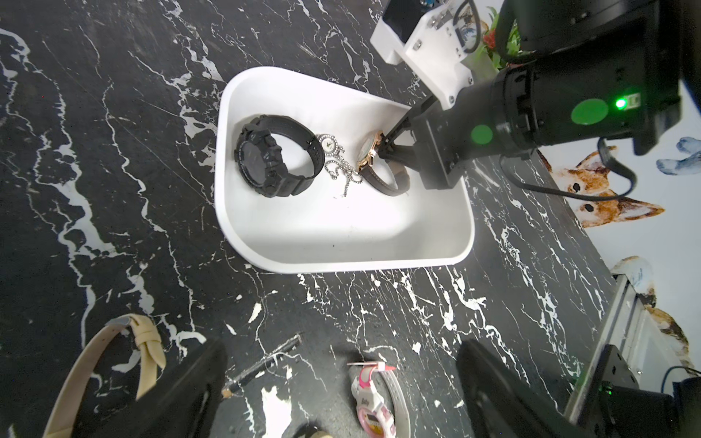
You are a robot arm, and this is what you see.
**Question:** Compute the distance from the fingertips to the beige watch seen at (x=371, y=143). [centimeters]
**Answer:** I estimate 22.0 centimeters.

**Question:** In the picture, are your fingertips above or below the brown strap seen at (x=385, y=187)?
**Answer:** The fingertips appear below the brown strap seen at (x=385, y=187) in the picture.

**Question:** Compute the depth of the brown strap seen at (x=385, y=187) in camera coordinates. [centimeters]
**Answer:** 27.9 centimeters or so.

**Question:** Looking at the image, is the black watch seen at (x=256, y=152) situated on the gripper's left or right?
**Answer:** Pretty sure it's left.

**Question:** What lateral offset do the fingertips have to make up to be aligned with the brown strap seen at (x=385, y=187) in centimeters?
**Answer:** Probably 4.9 centimeters to the right.

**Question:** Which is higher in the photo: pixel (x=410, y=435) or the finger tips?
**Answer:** The finger tips are higher in the photo.

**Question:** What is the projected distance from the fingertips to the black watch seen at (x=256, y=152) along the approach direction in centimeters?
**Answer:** 13.3 centimeters.

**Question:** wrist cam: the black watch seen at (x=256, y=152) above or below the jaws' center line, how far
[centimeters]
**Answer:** Just 4.0 centimeters up.

